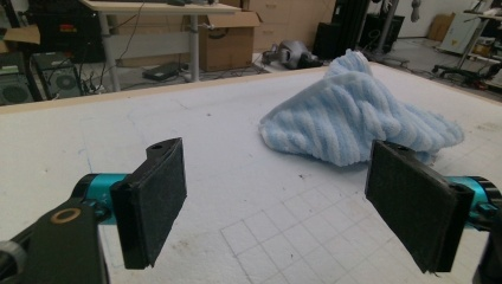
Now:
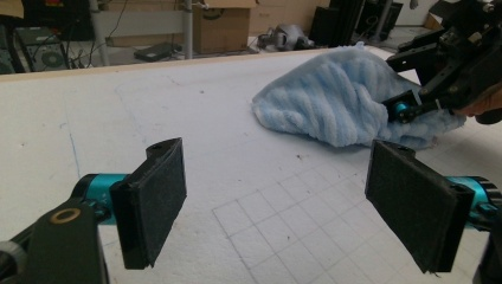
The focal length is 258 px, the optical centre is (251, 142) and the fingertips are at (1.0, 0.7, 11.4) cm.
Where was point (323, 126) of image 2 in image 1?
[326, 146]
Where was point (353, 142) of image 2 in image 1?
[356, 161]
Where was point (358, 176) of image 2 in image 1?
[358, 195]
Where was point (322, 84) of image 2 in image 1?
[326, 106]
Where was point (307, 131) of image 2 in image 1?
[310, 152]
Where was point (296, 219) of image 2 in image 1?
[299, 238]
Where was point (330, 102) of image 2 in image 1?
[333, 123]
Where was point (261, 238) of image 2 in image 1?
[266, 256]
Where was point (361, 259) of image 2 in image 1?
[361, 276]
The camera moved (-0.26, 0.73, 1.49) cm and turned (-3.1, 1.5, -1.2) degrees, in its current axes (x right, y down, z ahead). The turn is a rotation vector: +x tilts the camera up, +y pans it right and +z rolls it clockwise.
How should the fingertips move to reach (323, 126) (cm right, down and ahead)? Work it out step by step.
Match in image 1: (326, 146)
Lens distortion: small
Without the rotation = (326, 146) rotated by (3.1, -1.5, 1.2) degrees = (319, 134)
Disparity in y = 134 - 126 = 8 px, too small to triangulate
Depth by eye ≈ 25.2 cm
Right of the camera = (x - centre x) · depth / focal length = (323 - 251) · 25.2 / 258 = 7.0 cm
Down from the camera = (y - centre y) · depth / focal length = (126 - 142) · 25.2 / 258 = -1.6 cm
From the fingertips = (right, down, depth) - fingertips = (7.0, -1.6, 25.2) - (1.0, 0.7, 11.4) = (6.0, -2.3, 13.8) cm
If I closed now, would that point be between the fingertips? no
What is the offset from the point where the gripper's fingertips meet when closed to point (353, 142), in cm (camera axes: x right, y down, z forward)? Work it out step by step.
Match in image 1: (356, 161)
Lens distortion: small
Without the rotation = (356, 161) rotated by (3.1, -1.5, 1.2) degrees = (348, 149)
Disparity in y = 149 - 142 = 7 px, too small to triangulate
Depth by eye ≈ 24.9 cm
Right of the camera = (x - centre x) · depth / focal length = (353 - 251) · 24.9 / 258 = 9.8 cm
Down from the camera = (y - centre y) · depth / focal length = (142 - 142) · 24.9 / 258 = 0.0 cm
From the fingertips = (right, down, depth) - fingertips = (9.8, 0.0, 24.9) - (1.0, 0.7, 11.4) = (8.8, -0.7, 13.5) cm
If I closed now, would that point be between the fingertips? no
